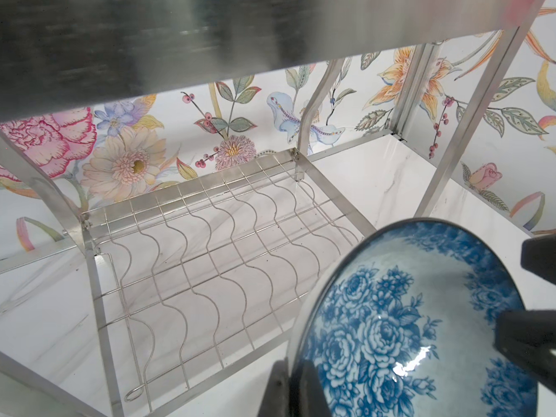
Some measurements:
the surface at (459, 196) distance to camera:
57.5 centimetres
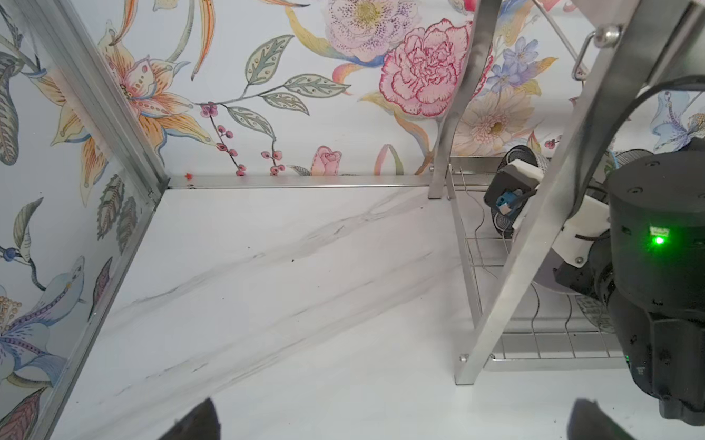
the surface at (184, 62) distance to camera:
49.7 centimetres
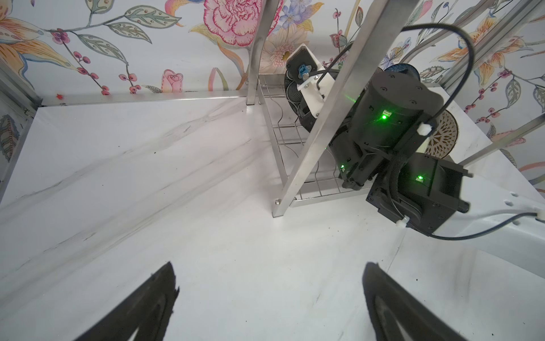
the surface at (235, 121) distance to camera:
43.8 centimetres
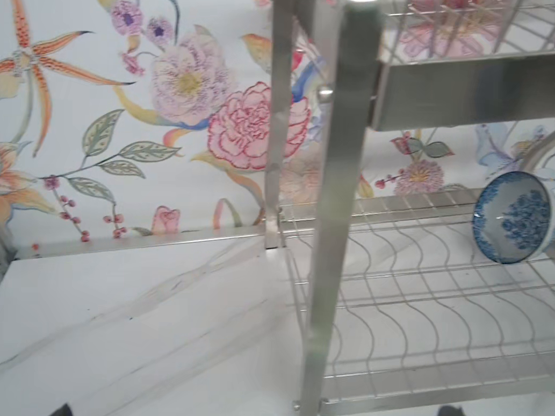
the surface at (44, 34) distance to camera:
43.3 centimetres
